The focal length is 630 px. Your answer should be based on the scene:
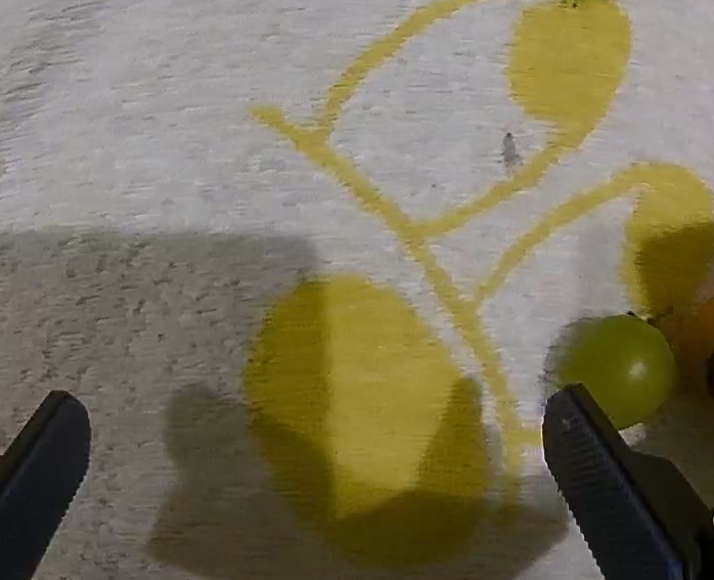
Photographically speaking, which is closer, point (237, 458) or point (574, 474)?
point (574, 474)

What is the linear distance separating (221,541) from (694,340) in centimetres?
13.4

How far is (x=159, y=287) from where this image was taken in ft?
0.481

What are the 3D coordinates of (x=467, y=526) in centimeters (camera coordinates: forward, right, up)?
(15.0, 2.8, -6.0)

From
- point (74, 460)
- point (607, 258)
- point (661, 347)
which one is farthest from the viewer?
point (607, 258)

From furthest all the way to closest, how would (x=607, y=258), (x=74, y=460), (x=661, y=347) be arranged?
(x=607, y=258)
(x=661, y=347)
(x=74, y=460)

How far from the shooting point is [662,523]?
3.03 inches

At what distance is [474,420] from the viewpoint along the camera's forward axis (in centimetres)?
15.4

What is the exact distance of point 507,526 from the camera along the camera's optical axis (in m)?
0.152

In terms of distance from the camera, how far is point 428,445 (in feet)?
0.497

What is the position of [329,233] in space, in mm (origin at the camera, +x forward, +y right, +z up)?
(154, -7, 14)

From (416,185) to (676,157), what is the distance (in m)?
0.085

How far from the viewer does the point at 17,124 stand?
0.145 metres

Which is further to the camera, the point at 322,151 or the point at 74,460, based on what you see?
the point at 322,151

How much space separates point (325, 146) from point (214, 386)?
0.215ft

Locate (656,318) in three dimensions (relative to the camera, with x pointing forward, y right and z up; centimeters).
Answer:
(16.4, 8.5, -1.0)

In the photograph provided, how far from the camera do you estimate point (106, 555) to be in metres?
0.136

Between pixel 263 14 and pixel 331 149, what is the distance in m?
0.043

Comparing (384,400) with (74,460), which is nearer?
(74,460)

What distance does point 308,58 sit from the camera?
0.159 meters

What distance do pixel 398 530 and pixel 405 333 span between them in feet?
0.161

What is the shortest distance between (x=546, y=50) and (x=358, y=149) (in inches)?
2.66

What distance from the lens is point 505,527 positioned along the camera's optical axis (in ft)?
0.497
